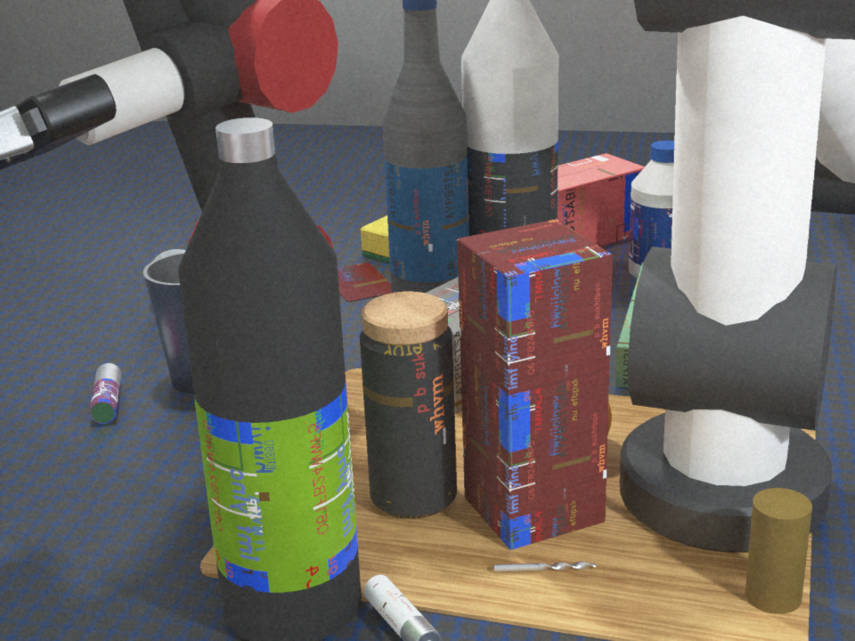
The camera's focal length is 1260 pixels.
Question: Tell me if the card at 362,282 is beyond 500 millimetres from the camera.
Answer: yes

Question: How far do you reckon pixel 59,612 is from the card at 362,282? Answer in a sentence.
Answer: The estimated distance from the card at 362,282 to pixel 59,612 is 543 millimetres.

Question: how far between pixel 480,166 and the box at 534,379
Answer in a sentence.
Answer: The segment joining pixel 480,166 and the box at 534,379 has a length of 395 millimetres.

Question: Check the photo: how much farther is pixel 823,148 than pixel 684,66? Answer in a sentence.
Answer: From the camera, pixel 823,148 is more distant than pixel 684,66 by 185 millimetres.

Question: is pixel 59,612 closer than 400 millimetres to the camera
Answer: no

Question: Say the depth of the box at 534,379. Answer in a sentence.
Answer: Looking through the camera, the box at 534,379 is about 792 millimetres away.

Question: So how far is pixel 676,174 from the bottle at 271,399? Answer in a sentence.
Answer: As the crow flies, pixel 676,174 to the bottle at 271,399 is 288 millimetres.

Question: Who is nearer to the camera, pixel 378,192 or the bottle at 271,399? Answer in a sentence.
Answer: In the comparison between pixel 378,192 and the bottle at 271,399, the closer to the camera is the bottle at 271,399.

